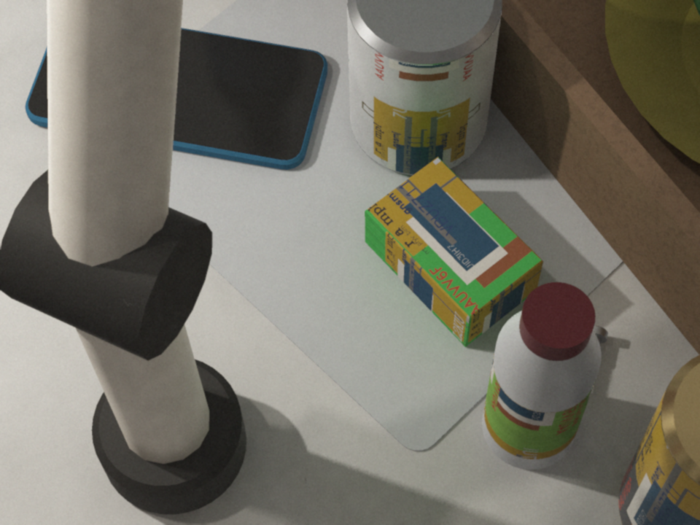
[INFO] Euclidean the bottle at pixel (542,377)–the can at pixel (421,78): 16 centimetres
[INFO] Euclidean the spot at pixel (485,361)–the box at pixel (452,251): 6 centimetres
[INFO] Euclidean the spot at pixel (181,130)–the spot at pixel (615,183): 23 centimetres
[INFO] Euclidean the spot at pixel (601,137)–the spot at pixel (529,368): 14 centimetres
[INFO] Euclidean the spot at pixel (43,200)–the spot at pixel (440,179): 27 centimetres
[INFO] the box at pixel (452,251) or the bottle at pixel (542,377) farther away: the box
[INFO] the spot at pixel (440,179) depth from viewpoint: 72 centimetres
